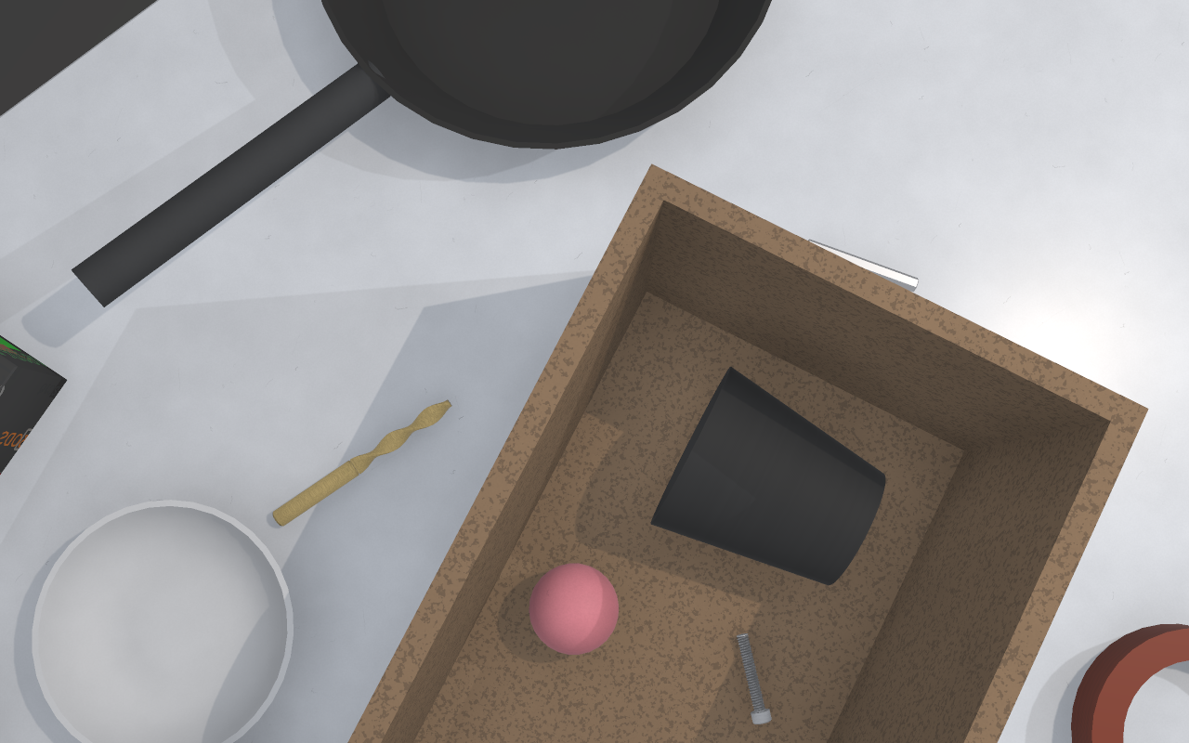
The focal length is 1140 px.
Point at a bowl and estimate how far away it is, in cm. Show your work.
Position in the image: (163, 628)
Edges: (33, 621), (293, 621)
Span in the image = 293 - 33 = 260 px
Real span ≈ 12.3 cm
Distance = focal length · real span / span in the image = 1140 · 12.3 / 260 = 53.9 cm
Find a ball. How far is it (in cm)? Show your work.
Position in the image: (573, 608)
Edges: (573, 564), (573, 654)
Span in the image = 654 - 564 = 90 px
Real span ≈ 4.1 cm
Distance = focal length · real span / span in the image = 1140 · 4.1 / 90 = 51.9 cm
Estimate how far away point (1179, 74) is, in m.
0.602
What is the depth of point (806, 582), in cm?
56.6
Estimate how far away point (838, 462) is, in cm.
50.7
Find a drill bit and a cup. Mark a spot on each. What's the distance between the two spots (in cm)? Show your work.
Drill bit: at (356, 465), depth ≈ 57.1 cm
Cup: at (770, 486), depth ≈ 49.5 cm
Gap across the image ≈ 19.6 cm
Depth gap = 57.1 - 49.5 = 7.6 cm
Total distance = √(gap across the image² + depth gap²) = √(19.6² + 7.6²) = 21.0 cm
